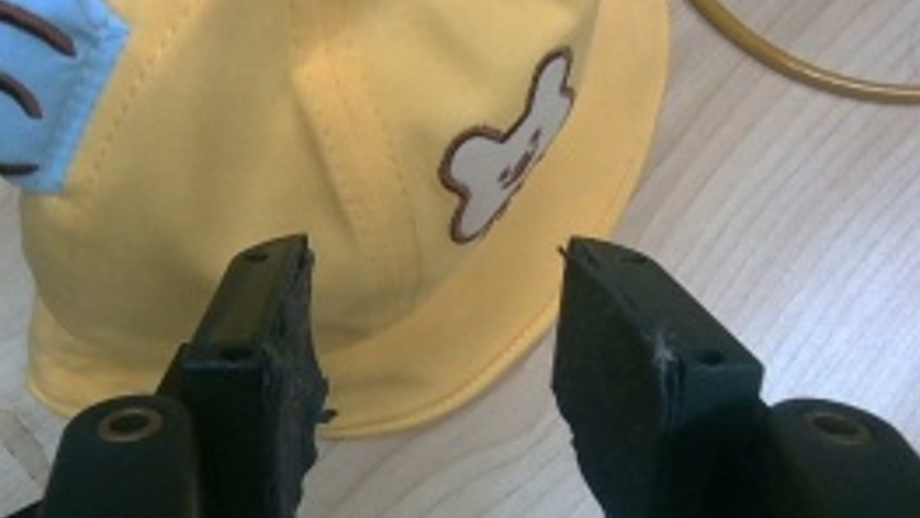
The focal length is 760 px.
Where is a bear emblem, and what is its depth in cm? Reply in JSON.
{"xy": [508, 148], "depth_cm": 16.5}
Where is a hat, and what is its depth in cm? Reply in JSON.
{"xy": [362, 120], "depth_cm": 15.1}
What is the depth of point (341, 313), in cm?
17.4
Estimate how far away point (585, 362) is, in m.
0.098
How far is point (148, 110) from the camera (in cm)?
13.7
